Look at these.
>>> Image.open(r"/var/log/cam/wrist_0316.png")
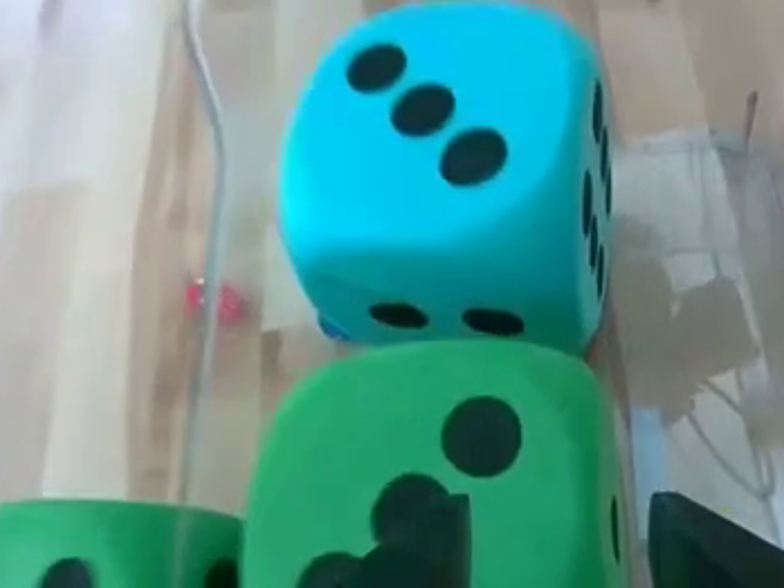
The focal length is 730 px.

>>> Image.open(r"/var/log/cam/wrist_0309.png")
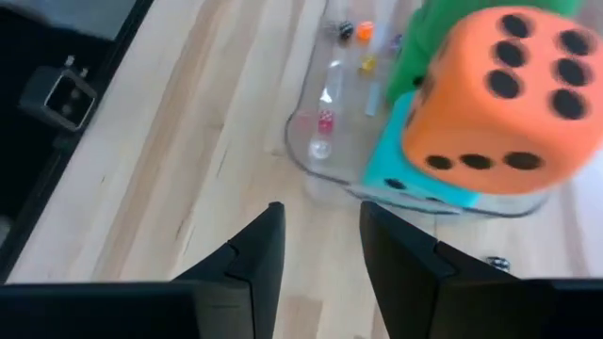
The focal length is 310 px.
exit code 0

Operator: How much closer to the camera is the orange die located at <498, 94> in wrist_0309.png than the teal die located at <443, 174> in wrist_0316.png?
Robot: 3.4 cm.
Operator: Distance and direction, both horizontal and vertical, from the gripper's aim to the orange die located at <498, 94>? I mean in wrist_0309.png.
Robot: Right: 8.2 cm / up: 3.9 cm.
